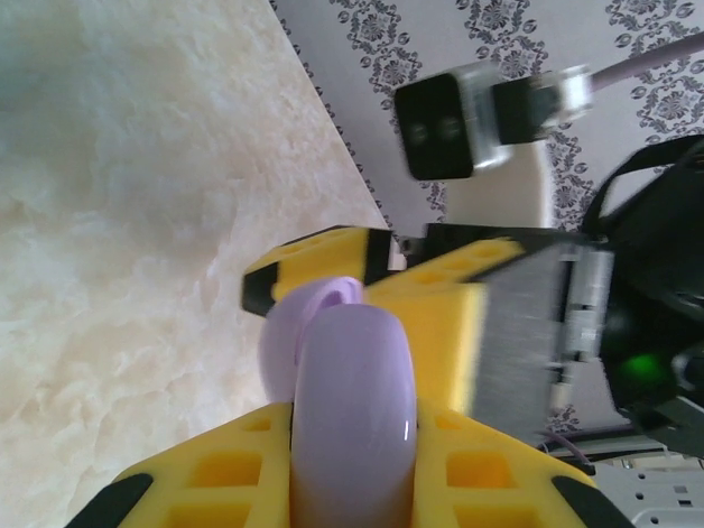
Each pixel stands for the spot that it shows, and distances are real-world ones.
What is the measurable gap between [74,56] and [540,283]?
0.285 meters

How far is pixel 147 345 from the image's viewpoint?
24.0 cm

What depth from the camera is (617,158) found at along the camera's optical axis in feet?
1.748

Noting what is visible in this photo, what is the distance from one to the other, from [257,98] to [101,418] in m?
0.307

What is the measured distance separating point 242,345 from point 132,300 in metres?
0.083

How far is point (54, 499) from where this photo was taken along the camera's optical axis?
182 millimetres

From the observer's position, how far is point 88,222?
233 millimetres

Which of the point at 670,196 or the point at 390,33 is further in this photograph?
the point at 390,33

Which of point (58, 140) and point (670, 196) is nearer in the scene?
point (670, 196)

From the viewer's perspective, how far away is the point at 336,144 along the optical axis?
1.715ft

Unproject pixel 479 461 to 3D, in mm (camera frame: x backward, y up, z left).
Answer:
(-68, -31, -20)

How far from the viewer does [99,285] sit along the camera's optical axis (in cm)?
22.7

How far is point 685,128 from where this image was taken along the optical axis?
497 mm

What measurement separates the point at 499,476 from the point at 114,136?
28.0cm

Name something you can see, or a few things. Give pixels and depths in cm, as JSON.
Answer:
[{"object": "lilac charging case", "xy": [352, 409], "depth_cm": 6.5}]

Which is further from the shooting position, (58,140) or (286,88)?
(286,88)

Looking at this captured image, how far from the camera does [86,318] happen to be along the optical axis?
216 mm

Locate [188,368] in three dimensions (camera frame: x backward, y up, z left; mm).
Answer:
(-258, -62, 96)
